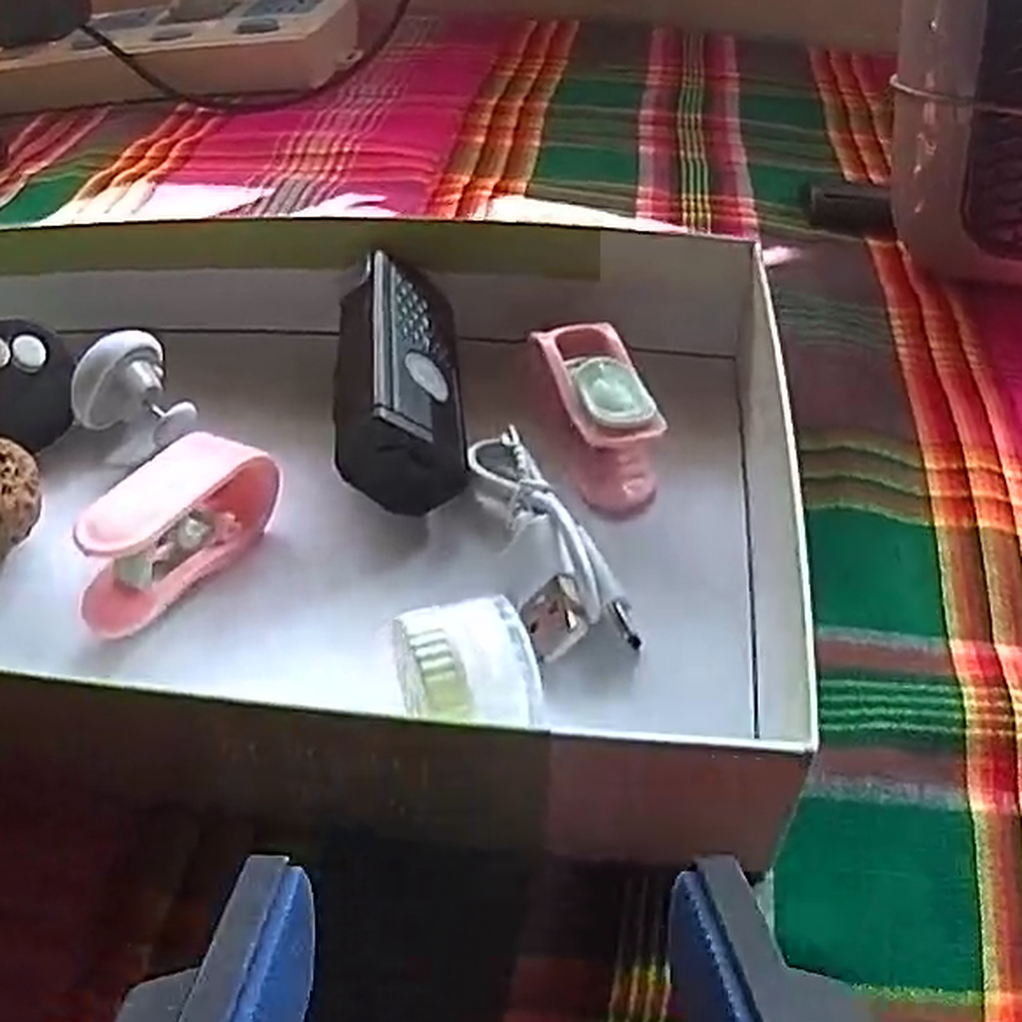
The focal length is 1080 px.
When the pink clip at pixel x=179, y=531 is spotted before the black remote at pixel x=398, y=391 during a straight side-to-side glance across the photo, toward which side, right or left, is the glance moving?
=> Right
Would the black remote at pixel x=398, y=391 need a longer hook than the power strip at pixel x=261, y=51 to pull it in to the camera?
=> No
After rotating the image 180 degrees, would the black remote at pixel x=398, y=391 be shown lower than the power strip at pixel x=261, y=51?
=> No
When the pink clip at pixel x=179, y=531 is pulled away from the black remote at pixel x=398, y=391, which side of the pink clip at pixel x=179, y=531 goes first, left or right?
=> Left
For a loop over y counting down from height-1 in top-left-origin pixel coordinates, which is reached first, the power strip at pixel x=261, y=51 or the black remote at pixel x=398, y=391?
=> The black remote
If you pull the shallow green-sided box at pixel x=210, y=732 toward the centre of the photo, on which side of it are you, right or left?
=> Right
